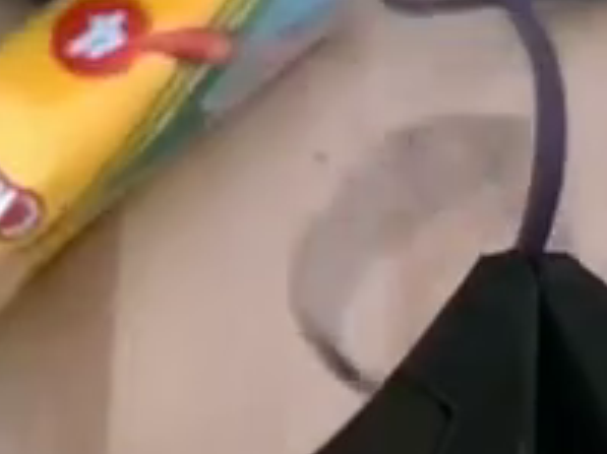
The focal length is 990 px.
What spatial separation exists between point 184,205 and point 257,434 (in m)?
0.041

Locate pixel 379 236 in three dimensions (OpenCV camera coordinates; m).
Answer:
(0.013, 0.001, 0.166)

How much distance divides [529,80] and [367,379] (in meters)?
0.058

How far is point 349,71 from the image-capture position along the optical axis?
17.6cm

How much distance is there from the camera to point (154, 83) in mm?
154

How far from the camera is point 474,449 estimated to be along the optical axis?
65 mm

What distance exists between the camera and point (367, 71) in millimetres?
175

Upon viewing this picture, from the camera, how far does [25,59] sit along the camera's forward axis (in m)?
0.156

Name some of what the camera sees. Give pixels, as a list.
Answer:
- purple band [550,120]

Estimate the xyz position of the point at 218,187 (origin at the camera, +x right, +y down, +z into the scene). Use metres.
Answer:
(-0.014, -0.007, 0.174)

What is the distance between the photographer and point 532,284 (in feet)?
0.309

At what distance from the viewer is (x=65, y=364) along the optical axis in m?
0.170

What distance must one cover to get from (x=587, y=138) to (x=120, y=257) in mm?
82

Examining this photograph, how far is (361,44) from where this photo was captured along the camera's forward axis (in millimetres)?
177

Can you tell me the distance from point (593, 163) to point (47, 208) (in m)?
0.087
